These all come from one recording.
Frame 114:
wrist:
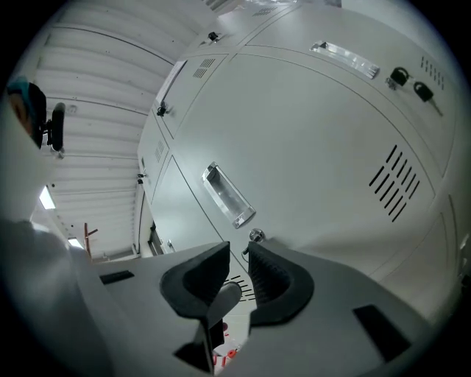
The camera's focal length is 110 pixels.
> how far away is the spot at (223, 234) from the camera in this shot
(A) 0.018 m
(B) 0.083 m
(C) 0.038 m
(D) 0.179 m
D
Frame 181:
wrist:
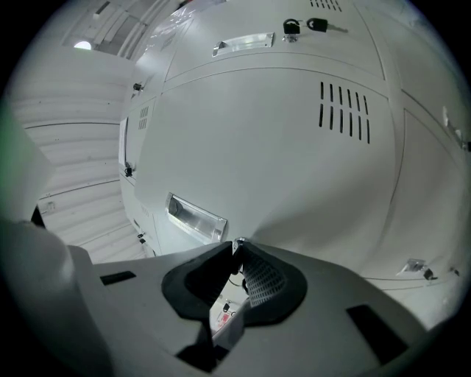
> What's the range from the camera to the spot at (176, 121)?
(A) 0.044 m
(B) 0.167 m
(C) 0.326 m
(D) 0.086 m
B
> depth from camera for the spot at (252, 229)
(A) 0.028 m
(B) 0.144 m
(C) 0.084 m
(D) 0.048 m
B
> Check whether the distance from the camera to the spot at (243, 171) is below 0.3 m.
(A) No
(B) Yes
B
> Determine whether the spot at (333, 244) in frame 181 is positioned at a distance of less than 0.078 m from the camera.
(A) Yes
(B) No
B
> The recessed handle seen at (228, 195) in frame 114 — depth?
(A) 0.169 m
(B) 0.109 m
A
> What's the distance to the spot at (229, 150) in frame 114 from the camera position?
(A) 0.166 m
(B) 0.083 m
A
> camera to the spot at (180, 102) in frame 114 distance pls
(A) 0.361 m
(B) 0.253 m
B
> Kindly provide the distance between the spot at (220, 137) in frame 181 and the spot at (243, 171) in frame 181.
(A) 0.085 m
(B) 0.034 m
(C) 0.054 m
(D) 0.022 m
C
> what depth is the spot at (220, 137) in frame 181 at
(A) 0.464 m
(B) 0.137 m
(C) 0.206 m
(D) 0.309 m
B
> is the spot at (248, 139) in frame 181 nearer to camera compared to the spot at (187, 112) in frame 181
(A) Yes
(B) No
A
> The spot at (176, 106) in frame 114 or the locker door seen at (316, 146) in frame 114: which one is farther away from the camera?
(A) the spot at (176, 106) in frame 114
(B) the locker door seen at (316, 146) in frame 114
A
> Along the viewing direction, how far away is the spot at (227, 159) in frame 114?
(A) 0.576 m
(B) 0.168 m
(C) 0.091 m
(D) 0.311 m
B
